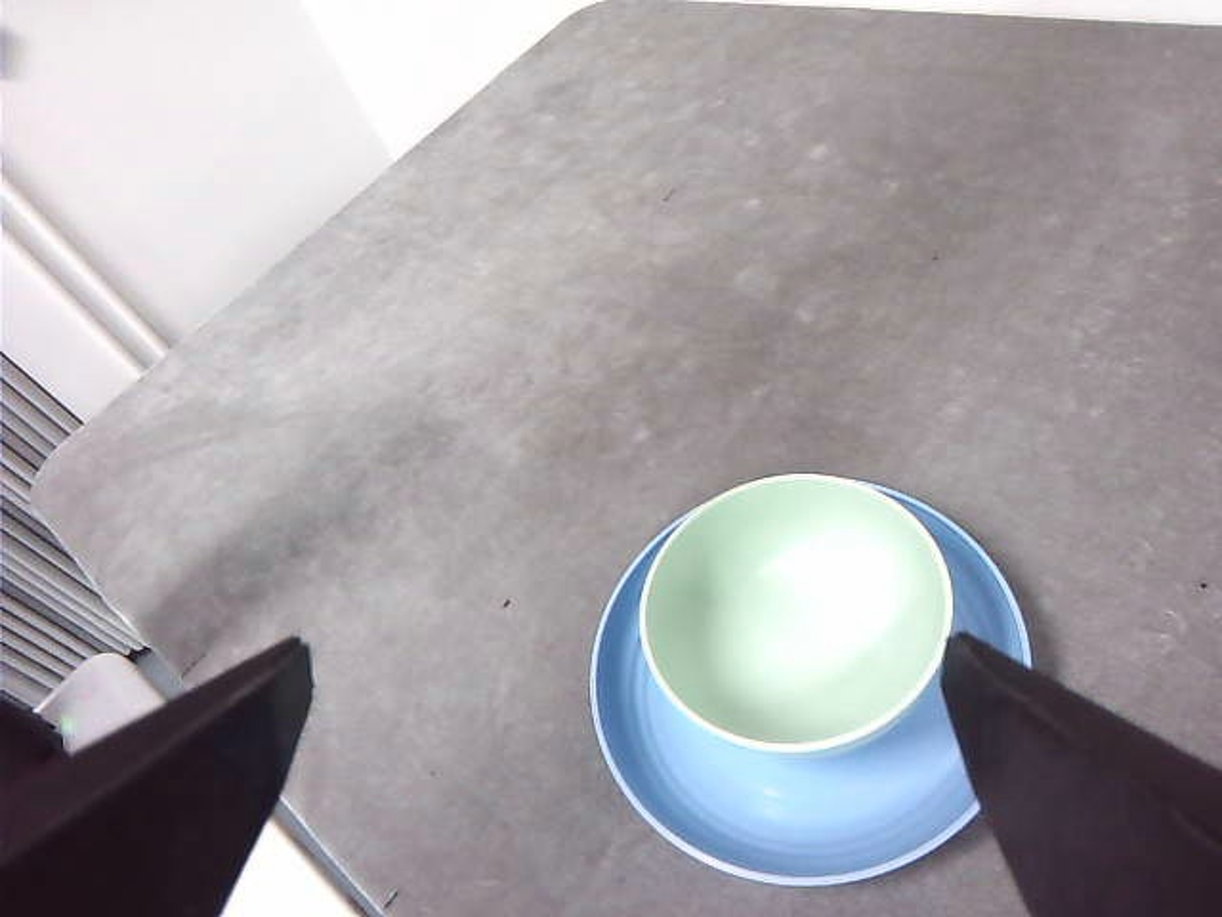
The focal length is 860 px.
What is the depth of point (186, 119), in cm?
126.6
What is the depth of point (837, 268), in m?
0.58
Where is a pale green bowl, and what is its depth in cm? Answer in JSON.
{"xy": [795, 602], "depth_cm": 43.3}
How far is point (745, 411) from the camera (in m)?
0.53
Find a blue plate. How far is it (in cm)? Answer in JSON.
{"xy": [854, 812], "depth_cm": 36.9}
